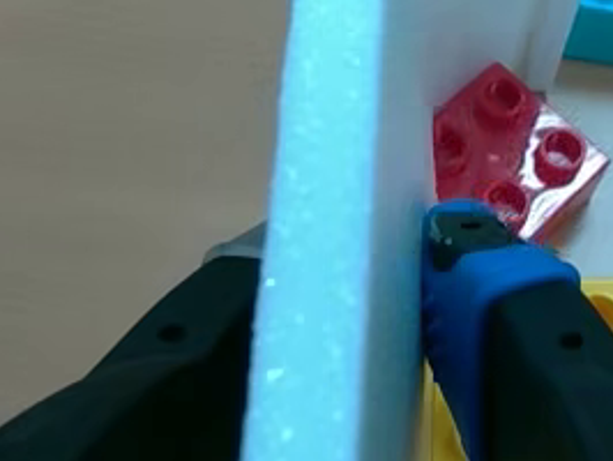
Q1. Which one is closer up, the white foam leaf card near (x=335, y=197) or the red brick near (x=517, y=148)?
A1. The white foam leaf card

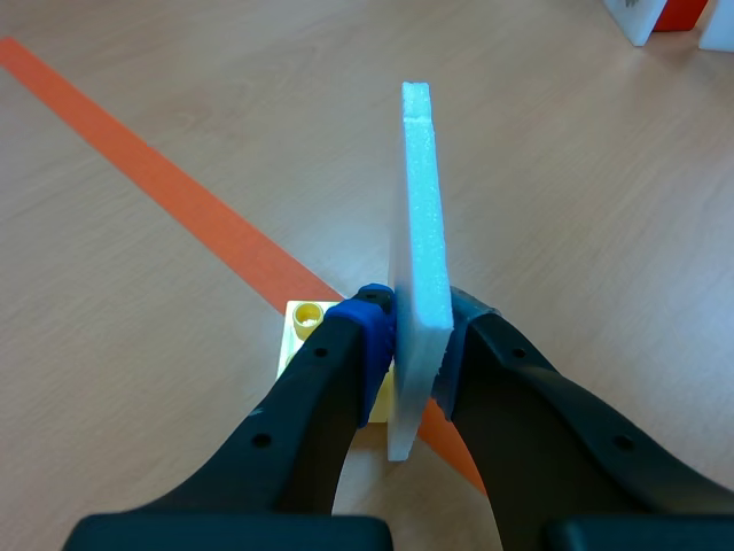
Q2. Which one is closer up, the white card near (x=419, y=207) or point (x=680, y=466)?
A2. Point (x=680, y=466)

